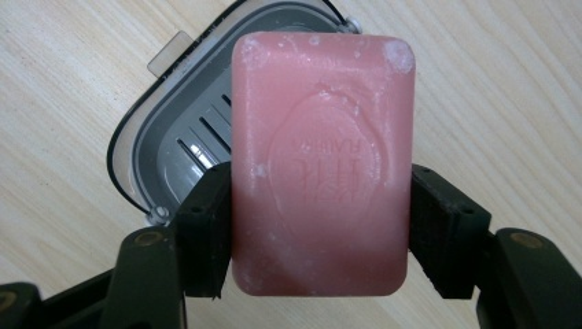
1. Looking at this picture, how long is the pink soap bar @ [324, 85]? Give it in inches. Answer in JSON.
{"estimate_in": 2.8}
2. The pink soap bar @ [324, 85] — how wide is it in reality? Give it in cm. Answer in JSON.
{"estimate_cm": 4.9}
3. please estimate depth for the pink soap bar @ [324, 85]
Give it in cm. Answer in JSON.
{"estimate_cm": 7.8}
